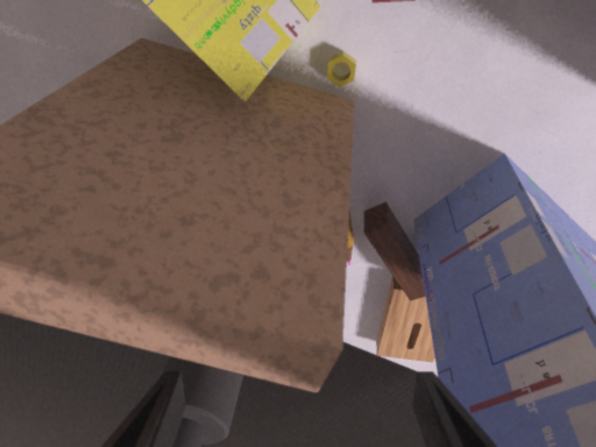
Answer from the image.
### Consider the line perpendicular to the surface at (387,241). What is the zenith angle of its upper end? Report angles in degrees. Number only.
0

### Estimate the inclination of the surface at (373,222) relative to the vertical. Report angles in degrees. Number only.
1

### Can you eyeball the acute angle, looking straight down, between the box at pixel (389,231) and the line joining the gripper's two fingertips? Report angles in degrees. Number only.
57

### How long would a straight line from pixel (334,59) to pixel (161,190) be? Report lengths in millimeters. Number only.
109

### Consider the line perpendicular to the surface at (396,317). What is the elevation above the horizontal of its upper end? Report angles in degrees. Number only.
90

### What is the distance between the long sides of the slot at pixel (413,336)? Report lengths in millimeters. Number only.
6

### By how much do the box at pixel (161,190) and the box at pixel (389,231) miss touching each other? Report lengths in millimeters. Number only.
49

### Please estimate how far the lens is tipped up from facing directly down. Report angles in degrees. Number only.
40

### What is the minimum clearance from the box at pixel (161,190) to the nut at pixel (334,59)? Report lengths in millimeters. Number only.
6

